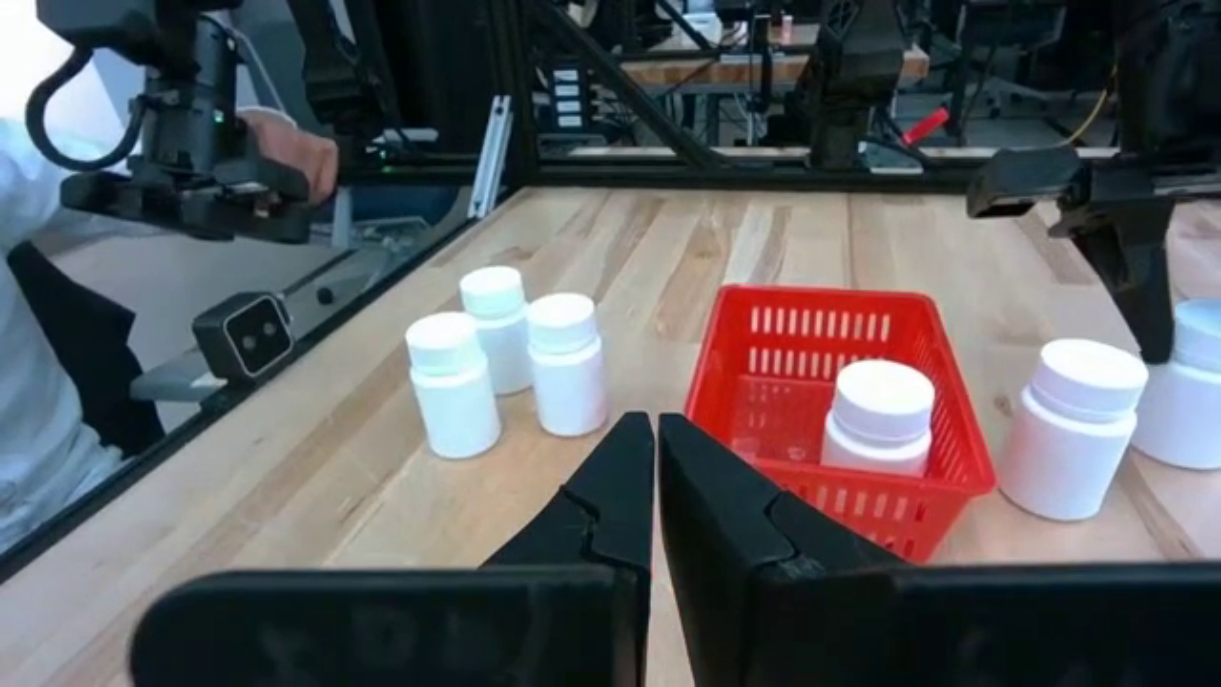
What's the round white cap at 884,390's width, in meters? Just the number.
0.04
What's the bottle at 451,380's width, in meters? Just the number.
0.04
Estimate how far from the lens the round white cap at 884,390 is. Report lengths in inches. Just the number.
10
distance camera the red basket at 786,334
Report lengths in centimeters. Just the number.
36
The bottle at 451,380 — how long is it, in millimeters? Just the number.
77
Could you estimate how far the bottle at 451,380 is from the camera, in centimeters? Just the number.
31
